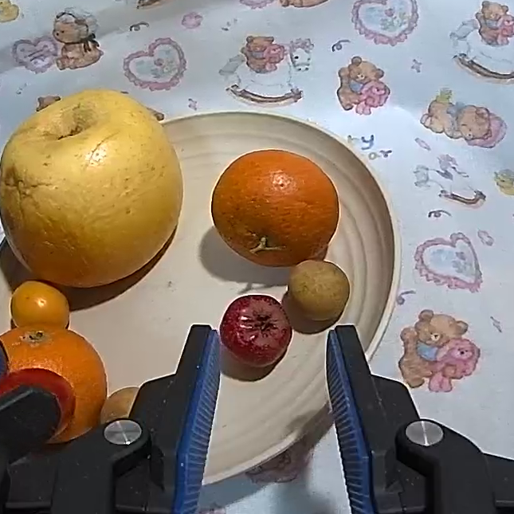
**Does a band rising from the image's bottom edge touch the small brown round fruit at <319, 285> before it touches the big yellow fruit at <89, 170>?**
Yes.

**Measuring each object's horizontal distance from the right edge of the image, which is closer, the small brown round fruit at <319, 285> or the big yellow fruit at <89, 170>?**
The small brown round fruit.

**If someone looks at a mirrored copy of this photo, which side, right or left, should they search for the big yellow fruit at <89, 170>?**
Right.

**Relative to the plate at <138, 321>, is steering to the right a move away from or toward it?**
Away from.

